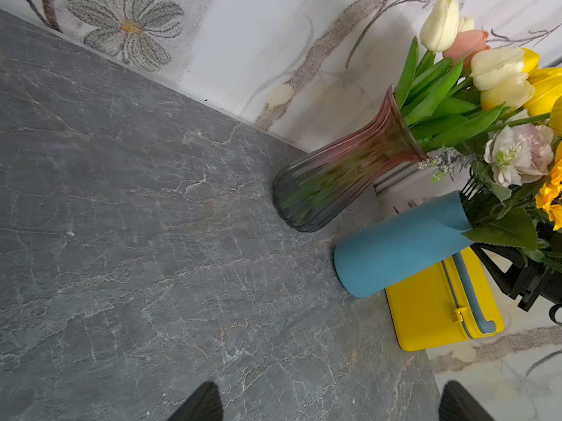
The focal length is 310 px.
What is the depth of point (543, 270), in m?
0.349
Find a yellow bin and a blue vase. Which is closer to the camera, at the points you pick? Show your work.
Yellow bin: pixel (444, 308), depth: about 51.2 cm
Blue vase: pixel (388, 252), depth: about 44.5 cm
Compare the depths: 44.5 < 51.2
Answer: blue vase
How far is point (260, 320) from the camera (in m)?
0.348
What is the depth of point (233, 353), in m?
0.308
